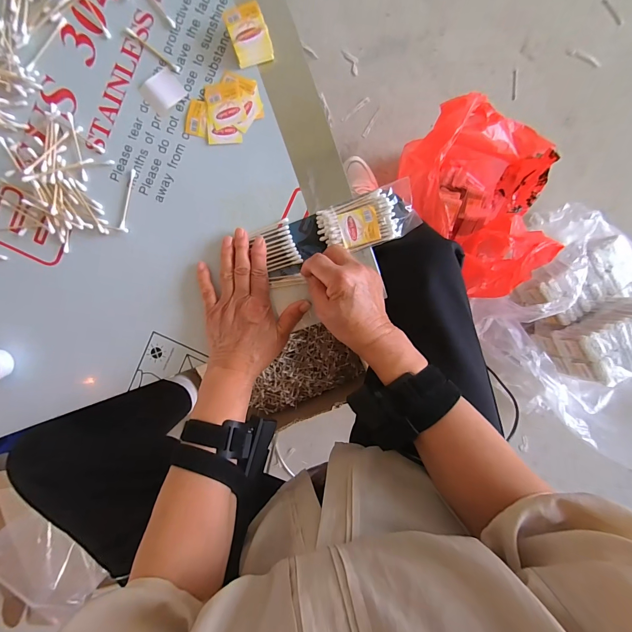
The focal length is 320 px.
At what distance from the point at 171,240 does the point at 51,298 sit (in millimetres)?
173

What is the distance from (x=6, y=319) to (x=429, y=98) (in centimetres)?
96.5

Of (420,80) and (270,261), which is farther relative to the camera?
(420,80)

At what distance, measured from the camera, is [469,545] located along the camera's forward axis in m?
0.216

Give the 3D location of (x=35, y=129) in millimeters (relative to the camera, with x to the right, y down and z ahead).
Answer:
(-325, -216, 368)

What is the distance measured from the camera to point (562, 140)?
806 millimetres

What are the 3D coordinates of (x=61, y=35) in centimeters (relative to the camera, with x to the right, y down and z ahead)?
(-28.9, -31.9, 36.1)

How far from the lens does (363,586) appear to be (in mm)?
197

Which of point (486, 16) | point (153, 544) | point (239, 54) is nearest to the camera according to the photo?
point (153, 544)

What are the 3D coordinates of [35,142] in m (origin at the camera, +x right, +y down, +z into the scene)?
(-0.322, -0.199, 0.365)

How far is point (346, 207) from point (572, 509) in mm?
334

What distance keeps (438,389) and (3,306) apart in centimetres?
52.0

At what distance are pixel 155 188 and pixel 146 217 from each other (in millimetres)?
37

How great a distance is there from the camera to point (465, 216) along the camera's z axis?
2.573 ft

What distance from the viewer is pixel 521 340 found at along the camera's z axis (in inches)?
25.02

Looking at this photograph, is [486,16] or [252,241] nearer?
[252,241]

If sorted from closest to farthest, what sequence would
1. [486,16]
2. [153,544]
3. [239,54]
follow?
[153,544] → [239,54] → [486,16]

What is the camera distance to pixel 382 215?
36.4 centimetres

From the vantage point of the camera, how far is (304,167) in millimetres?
380

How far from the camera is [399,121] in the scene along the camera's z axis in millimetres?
810

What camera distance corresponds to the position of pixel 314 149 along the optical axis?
37.8cm

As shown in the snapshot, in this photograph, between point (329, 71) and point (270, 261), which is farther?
point (329, 71)

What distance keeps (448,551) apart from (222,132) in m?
0.453
